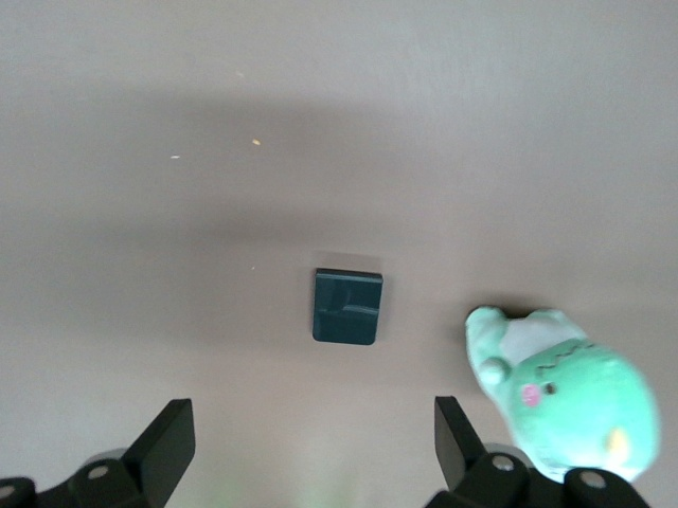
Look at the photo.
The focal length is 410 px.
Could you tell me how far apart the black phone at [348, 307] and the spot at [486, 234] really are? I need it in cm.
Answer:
~16.3 cm
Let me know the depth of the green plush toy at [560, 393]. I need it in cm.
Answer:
~29.9 cm
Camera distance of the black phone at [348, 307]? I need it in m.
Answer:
~0.445 m
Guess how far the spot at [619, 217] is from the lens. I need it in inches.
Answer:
~15.9 in
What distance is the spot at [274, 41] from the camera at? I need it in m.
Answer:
~0.359 m
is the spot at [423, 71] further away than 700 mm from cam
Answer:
no
